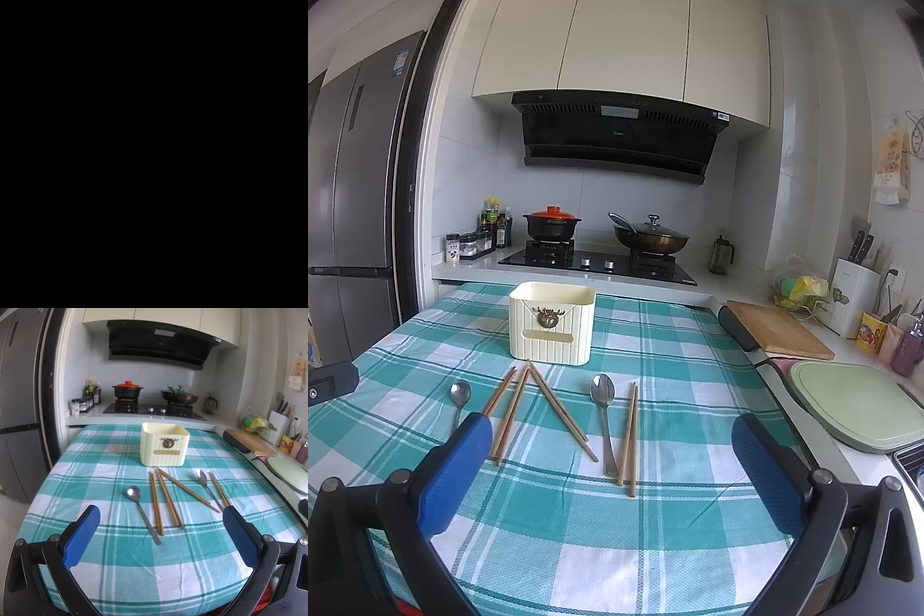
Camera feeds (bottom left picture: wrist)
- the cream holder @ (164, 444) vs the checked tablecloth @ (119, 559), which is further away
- Looks like the cream holder.
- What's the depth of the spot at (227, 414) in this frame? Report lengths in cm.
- Close to 113.4 centimeters.
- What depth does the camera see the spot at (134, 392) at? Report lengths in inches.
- The camera is 40.1 inches from the spot at (134, 392).
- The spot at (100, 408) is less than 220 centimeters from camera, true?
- yes
